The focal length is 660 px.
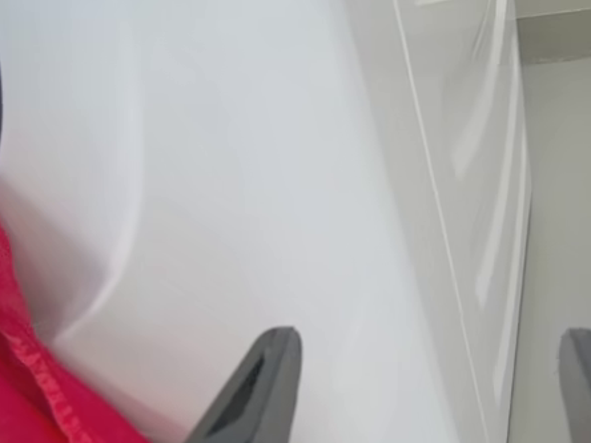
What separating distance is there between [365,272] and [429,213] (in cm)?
4.5

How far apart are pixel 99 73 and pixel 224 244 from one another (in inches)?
2.96

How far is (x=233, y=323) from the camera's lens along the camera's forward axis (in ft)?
0.994

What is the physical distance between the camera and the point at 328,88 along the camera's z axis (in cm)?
21.4

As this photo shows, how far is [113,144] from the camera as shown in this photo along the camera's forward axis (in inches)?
10.49

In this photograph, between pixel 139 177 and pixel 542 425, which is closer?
pixel 139 177

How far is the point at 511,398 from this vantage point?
1.700 ft

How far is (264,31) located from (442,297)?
5.92 inches

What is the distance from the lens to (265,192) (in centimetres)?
24.9

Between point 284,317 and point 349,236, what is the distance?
0.198 feet

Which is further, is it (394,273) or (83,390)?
(83,390)

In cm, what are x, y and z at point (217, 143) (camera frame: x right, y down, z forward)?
(-2.6, -2.7, 24.3)

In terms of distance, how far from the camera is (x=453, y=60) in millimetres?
341

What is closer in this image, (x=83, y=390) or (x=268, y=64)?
(x=268, y=64)

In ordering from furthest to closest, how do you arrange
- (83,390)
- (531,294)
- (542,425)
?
(531,294), (542,425), (83,390)

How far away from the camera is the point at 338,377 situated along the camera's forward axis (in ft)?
1.002

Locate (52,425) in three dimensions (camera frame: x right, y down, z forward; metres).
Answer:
(-0.125, 0.107, 0.359)

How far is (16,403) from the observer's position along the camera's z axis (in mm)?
350

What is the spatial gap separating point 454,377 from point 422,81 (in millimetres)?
144

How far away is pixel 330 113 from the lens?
0.219 meters

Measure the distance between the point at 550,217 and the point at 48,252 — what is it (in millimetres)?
534

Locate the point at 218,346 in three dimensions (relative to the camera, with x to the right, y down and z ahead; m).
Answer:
(-0.035, 0.060, 0.318)

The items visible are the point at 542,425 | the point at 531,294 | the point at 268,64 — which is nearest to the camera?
the point at 268,64
